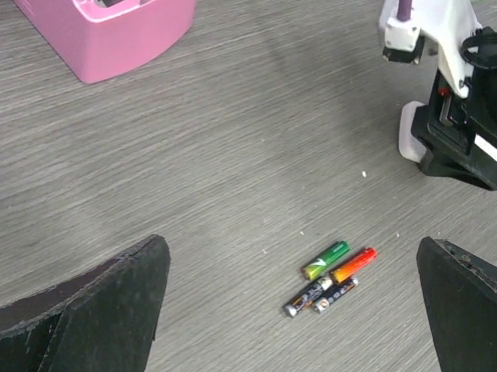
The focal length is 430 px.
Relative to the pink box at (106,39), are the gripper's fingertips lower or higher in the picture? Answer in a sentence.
The gripper's fingertips are lower in the picture.

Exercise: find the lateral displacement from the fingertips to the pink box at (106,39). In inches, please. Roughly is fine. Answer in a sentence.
In the left-right direction, the pink box at (106,39) is displaced from the claw by 4 in left.

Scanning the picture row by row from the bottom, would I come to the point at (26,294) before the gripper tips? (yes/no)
Yes.

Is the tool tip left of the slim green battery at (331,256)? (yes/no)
Yes

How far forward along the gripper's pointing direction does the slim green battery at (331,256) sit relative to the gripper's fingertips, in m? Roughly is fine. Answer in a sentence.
The axial distance from the jaws to the slim green battery at (331,256) is 0.10 m.

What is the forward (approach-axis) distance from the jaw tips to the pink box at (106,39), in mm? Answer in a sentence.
Counting only the direction the gripper points, the pink box at (106,39) is ahead of the jaw tips by 146 mm.

